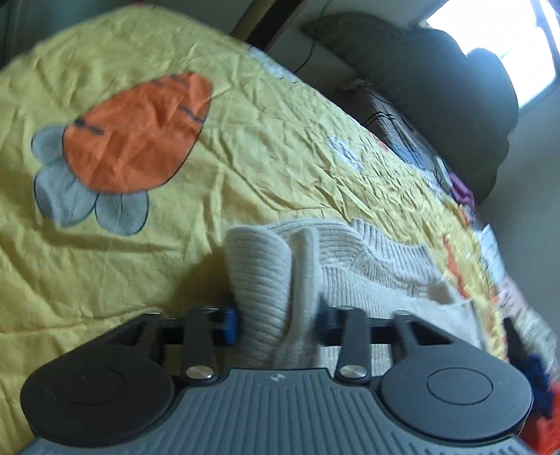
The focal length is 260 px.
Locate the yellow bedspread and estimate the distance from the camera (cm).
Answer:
[244, 151], 23.1 cm

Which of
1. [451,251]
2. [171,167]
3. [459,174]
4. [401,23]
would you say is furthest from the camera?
[459,174]

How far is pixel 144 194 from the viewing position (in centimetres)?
14.9

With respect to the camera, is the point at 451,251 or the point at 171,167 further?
the point at 451,251

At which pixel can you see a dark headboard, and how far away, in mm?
(437, 88), 1113 mm

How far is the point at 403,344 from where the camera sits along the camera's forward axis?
0.07 metres

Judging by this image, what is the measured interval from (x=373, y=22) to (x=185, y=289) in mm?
1329

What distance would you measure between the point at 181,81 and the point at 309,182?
175 mm

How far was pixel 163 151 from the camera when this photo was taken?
17.3 centimetres

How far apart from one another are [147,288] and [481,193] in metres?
2.65

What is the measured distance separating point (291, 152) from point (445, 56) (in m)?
1.39

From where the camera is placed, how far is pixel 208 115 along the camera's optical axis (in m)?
0.23

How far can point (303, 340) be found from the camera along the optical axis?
0.354 feet

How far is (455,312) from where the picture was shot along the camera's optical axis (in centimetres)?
30.8

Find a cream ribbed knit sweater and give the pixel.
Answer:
(350, 266)

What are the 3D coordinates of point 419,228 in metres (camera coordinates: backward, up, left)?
(-0.435, 0.009, -0.262)

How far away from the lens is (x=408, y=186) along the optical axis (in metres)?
0.52

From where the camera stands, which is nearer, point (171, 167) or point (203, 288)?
point (203, 288)

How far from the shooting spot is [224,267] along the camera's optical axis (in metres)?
0.16

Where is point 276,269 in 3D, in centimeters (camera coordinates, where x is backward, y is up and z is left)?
(-12.0, -1.7, 0.0)
